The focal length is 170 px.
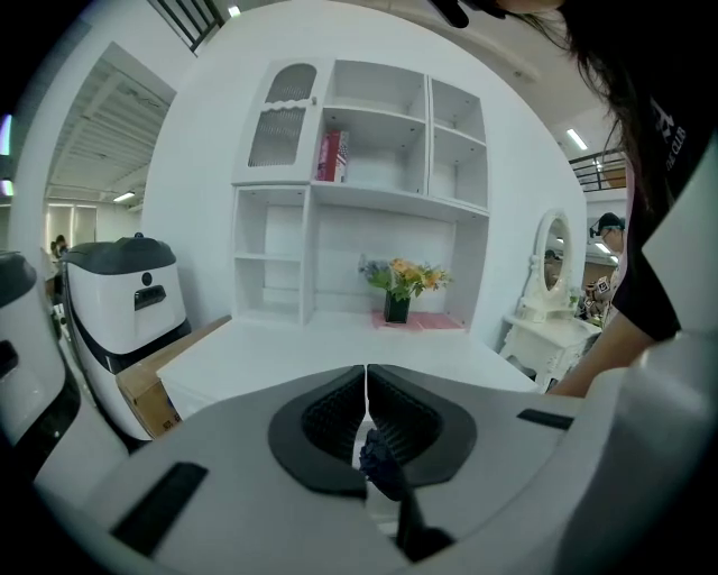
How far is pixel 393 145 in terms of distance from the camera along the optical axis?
653 millimetres

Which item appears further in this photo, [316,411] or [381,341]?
[381,341]

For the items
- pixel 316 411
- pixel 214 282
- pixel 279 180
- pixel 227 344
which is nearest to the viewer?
pixel 316 411

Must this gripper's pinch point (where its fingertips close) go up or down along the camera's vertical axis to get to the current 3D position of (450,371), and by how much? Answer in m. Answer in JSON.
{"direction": "down", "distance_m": 0.190}

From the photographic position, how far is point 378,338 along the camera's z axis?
1.916 feet

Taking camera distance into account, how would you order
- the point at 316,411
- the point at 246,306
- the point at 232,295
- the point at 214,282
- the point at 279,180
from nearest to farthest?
the point at 316,411 < the point at 279,180 < the point at 232,295 < the point at 246,306 < the point at 214,282

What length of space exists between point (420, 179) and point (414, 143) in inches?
8.32

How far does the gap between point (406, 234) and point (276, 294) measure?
700 millimetres

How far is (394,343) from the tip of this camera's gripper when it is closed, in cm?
48.7

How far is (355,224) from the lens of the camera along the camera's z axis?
757 mm

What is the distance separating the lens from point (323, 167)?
1.828ft

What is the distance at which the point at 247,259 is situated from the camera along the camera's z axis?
0.61 meters

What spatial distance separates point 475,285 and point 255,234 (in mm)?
972

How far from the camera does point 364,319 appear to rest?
74.0 cm

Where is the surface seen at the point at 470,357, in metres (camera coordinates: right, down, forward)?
(0.364, 0.242, 0.488)

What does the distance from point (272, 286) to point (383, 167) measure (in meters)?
0.79

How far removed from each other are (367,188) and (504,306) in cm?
112.2

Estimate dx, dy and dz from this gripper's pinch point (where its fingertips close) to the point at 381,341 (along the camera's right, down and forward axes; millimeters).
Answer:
(60, 140, 453)

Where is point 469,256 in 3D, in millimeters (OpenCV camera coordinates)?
(490, -134, 694)

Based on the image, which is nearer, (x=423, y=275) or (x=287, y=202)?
(x=423, y=275)

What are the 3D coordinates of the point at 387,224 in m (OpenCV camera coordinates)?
(0.120, -0.292, 0.768)

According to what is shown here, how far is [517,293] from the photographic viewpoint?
0.93 m

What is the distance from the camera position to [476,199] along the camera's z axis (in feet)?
2.02

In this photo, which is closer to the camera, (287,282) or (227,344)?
(227,344)

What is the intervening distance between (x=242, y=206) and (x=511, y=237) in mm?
1414

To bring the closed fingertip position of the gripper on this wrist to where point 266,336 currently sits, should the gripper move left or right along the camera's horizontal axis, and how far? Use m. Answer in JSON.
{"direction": "left", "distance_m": 0.319}

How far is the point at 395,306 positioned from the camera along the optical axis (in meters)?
0.68
